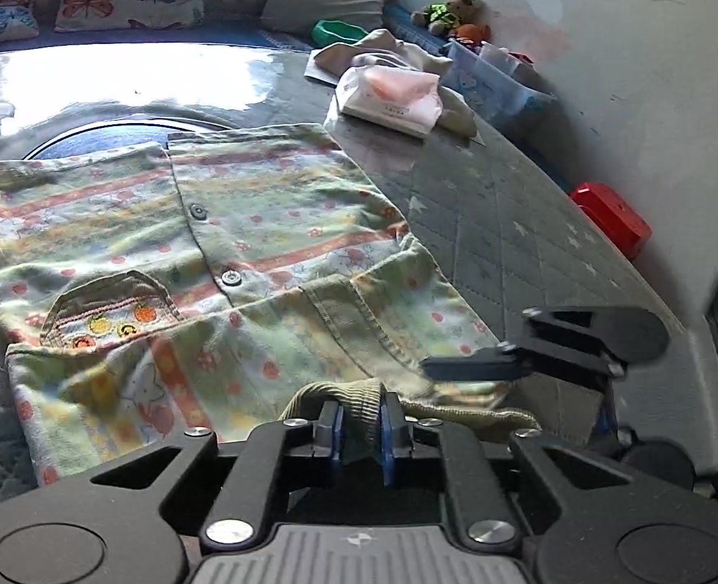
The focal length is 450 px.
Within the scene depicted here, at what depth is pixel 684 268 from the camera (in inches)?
54.21

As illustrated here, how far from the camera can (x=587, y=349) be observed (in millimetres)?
227

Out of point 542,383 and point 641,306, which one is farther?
point 641,306

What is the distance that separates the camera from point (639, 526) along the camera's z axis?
50mm

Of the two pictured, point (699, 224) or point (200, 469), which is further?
point (699, 224)

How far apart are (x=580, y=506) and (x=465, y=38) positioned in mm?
2095

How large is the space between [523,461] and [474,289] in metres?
0.305

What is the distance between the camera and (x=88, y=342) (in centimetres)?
20.6

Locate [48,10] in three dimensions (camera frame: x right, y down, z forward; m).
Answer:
(-1.158, -1.045, 1.104)

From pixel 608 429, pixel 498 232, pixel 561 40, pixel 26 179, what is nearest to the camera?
pixel 608 429

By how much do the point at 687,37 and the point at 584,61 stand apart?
18.79 inches

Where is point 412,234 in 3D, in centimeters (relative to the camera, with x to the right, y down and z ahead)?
(4.8, -5.1, 39.7)

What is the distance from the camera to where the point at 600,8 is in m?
1.359

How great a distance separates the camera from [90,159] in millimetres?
304

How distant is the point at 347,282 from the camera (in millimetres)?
291

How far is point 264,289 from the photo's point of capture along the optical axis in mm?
285

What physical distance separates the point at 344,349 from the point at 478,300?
0.153 metres

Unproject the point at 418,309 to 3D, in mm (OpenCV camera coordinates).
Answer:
(44, 13, 324)

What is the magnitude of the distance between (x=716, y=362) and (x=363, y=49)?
64.6cm

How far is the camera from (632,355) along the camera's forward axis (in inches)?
8.21

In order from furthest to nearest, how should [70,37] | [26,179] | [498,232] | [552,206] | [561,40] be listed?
[561,40] → [70,37] → [552,206] → [498,232] → [26,179]

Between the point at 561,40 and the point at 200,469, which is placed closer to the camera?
the point at 200,469

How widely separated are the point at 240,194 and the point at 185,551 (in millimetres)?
325
